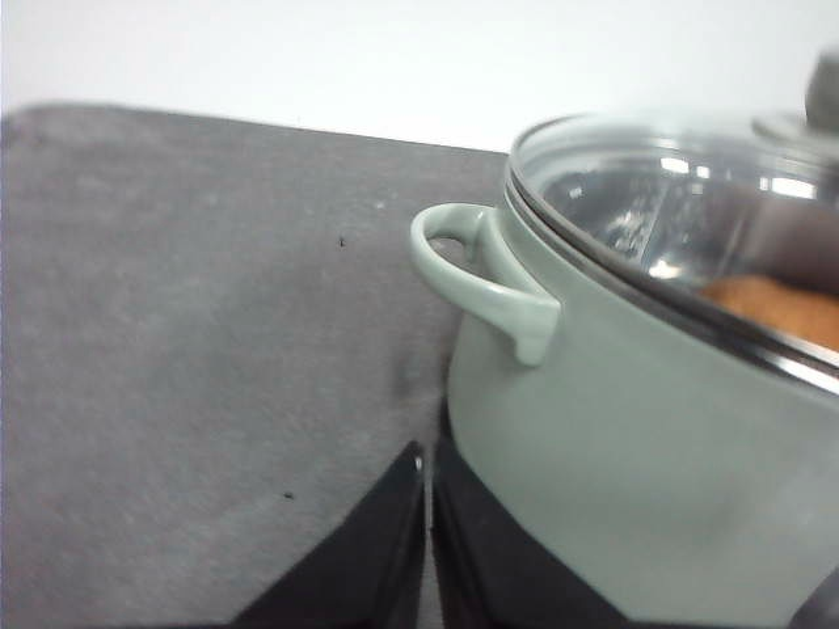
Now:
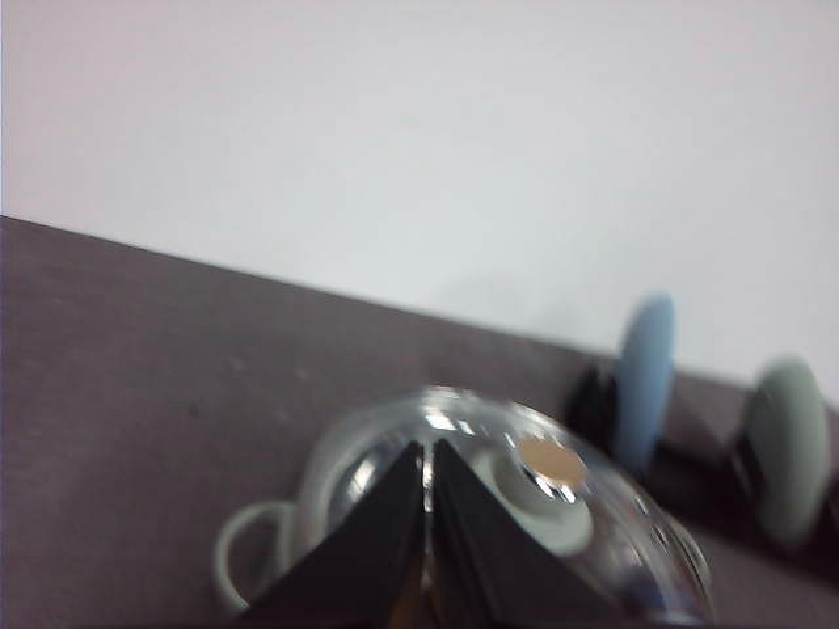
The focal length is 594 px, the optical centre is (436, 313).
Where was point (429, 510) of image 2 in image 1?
on the gripper
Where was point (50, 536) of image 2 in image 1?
[205, 340]
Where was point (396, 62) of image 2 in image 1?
out of view
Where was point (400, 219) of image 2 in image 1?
[532, 39]
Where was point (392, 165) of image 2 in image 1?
out of view
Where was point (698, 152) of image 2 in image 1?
out of view
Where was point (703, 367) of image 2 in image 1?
out of view
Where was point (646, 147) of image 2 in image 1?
out of view
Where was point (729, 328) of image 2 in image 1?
out of view
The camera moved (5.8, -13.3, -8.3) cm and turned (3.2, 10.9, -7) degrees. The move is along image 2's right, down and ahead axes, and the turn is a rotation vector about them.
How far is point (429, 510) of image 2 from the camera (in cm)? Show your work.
Same point in image 1: it moves with the camera, so can't triangulate
Depth by eye ~ 10.9 cm
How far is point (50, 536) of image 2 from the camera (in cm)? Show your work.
Same point in image 1: (205, 340)
Lens distortion: small
Corrected for the turn = (205, 340) rotated by (-3.2, -10.9, 7) degrees = (58, 339)
Parallax in y = 339 - 536 = -197 px
Pixels from centre = 339 - 313 = 26 px
Depth = (focal length * move down - pixels from centre * move ahead) / parallax = (594 * (-13.3) - 26 * (-8.3)) / (-197) = (-7900.2 - (-215.8)) / (-197) = -7684.4 / (-197) = 39.0 cm
